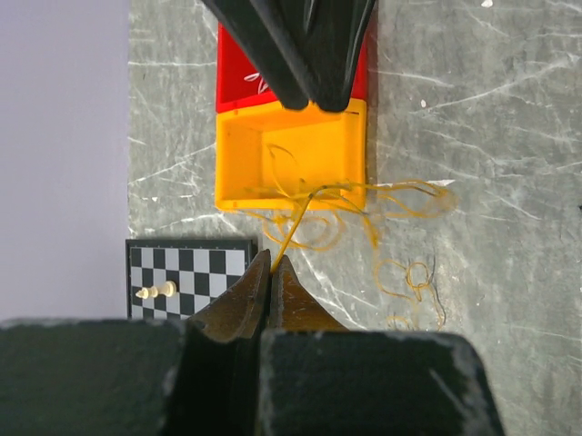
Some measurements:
how far is it the spot at pixel column 373, row 58 to the spot at pixel column 91, row 214
[centimeters] Tell me briefly.
Around 55.3 cm.
Which is nearest the camera out of the spot at pixel column 528, row 411 and the spot at pixel column 134, row 271? Tell me briefly.
The spot at pixel column 528, row 411 is nearer the lens.
how far away is the spot at pixel column 577, row 135 from the camera in this shot
[centimeters] Tell me briefly.
Roughly 30.6 cm.
